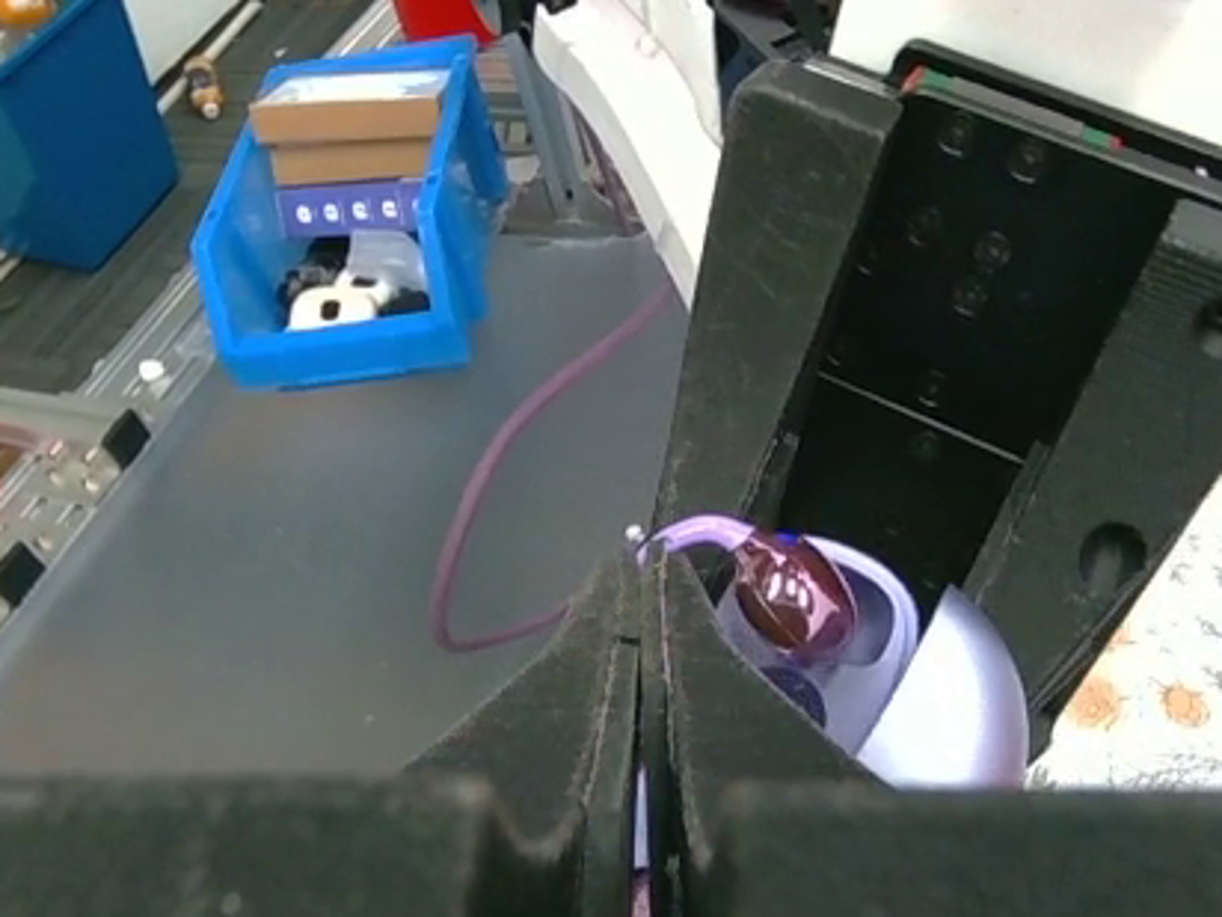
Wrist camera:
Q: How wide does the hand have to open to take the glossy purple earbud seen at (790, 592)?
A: 12 mm.
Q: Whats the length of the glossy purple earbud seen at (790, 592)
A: 18 mm.
